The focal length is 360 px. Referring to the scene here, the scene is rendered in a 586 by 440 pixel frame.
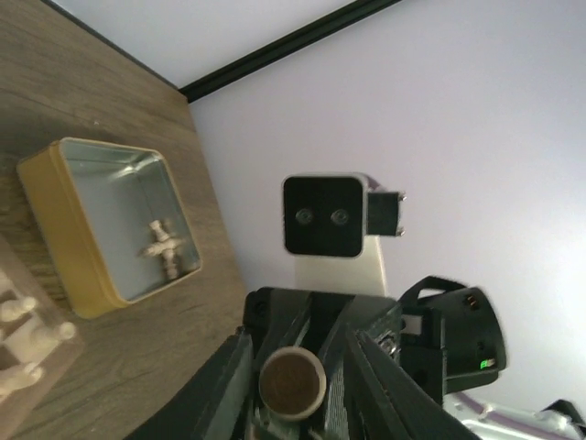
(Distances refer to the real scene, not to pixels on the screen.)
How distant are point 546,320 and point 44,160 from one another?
2.684 ft

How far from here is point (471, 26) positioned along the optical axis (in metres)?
0.717

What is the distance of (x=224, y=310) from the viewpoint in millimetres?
642

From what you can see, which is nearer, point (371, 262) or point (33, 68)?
point (371, 262)

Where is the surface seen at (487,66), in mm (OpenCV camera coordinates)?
(379, -311, 705)

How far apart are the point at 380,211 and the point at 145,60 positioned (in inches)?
28.09

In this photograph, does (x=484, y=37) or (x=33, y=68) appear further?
(x=484, y=37)

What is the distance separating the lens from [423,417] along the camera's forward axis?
54 mm

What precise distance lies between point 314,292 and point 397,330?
0.042 metres

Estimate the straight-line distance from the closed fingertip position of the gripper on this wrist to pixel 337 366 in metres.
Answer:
0.018

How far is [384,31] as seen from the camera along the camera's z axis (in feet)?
2.487

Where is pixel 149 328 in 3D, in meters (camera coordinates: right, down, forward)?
(-0.187, 0.134, 0.454)

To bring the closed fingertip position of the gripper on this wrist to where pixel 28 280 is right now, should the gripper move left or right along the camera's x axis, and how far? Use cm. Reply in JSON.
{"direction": "left", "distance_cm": 23.1}

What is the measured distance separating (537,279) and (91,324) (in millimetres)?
732

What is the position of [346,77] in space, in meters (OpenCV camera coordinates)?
(0.108, -0.315, 0.775)

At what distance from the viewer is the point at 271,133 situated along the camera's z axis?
0.812 meters

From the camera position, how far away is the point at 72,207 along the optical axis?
0.347m

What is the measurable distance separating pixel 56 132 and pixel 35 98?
0.137 feet

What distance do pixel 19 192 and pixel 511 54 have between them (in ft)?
2.731

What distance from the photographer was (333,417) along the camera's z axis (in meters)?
0.100

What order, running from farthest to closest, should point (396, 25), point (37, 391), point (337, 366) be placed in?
1. point (396, 25)
2. point (37, 391)
3. point (337, 366)

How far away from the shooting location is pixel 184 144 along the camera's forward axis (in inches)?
28.51

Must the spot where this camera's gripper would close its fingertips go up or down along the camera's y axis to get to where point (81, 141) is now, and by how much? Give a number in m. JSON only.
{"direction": "up", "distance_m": 0.122}

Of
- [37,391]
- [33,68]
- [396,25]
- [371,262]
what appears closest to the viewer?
[371,262]

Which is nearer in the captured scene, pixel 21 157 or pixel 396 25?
pixel 21 157

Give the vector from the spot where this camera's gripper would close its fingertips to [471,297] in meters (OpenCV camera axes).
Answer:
(0.114, 0.014, 0.140)

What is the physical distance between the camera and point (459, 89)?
0.717 meters
